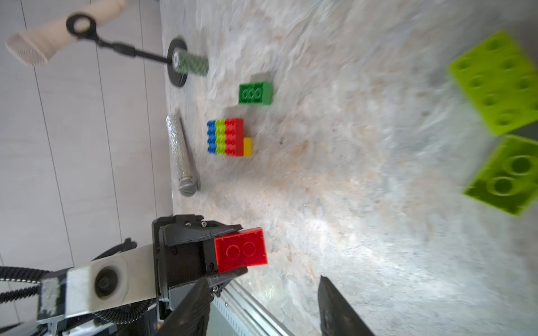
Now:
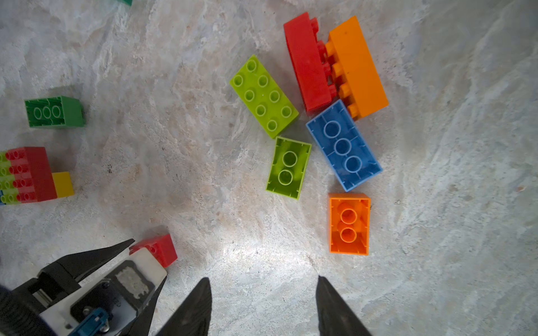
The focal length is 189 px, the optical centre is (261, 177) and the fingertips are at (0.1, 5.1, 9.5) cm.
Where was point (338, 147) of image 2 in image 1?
out of view
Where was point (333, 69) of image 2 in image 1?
out of view
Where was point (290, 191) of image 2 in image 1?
[505, 204]
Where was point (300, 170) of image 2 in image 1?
[531, 182]
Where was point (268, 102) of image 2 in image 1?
[507, 91]
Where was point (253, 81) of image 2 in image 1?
[491, 64]
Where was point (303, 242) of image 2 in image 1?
[494, 267]
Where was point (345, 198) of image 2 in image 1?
out of view
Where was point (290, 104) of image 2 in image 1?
out of view
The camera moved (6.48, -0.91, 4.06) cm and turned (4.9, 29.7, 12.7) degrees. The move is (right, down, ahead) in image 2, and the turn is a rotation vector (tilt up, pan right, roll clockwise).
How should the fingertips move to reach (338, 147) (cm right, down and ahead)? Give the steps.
Match in image 1: out of view, so can't triangulate
Depth: about 16.1 cm
Right of the camera: about 6.6 cm
Down from the camera: about -2.4 cm
From the fingertips = (right, down, depth) - fingertips = (6.6, -2.4, 16.1) - (0.1, 5.1, 9.5) = (6.5, -7.5, 6.6) cm
Is that point where the fingertips would close? no
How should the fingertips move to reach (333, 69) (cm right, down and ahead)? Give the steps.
Match in image 1: out of view, so can't triangulate
Depth: about 14.6 cm
Right of the camera: about 5.7 cm
Down from the camera: about -7.8 cm
From the fingertips = (right, down, depth) - fingertips = (5.7, -7.8, 14.6) - (0.1, 5.1, 9.5) = (5.6, -12.9, 5.1) cm
Is that point where the fingertips would close? no
